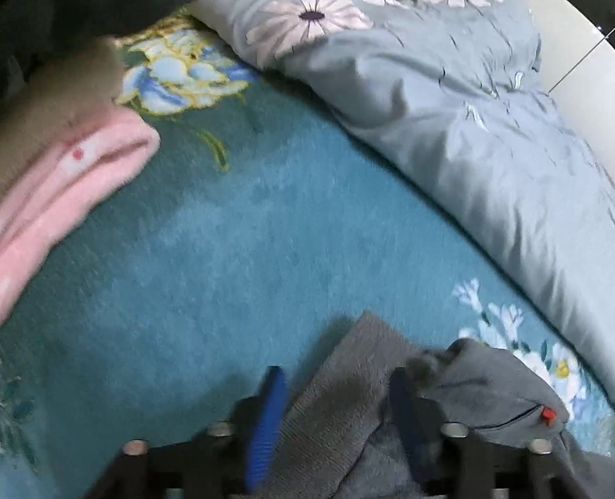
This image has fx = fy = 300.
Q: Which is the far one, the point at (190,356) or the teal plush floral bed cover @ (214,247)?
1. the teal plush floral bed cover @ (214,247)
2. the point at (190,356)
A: 1
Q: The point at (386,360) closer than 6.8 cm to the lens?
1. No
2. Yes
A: 1
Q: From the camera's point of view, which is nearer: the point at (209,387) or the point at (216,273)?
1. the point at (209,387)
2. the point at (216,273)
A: 1
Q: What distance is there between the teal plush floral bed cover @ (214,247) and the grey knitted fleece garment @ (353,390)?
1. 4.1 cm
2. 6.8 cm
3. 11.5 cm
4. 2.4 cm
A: 3
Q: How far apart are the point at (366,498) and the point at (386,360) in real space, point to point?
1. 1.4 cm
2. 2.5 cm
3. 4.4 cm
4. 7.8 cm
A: 4
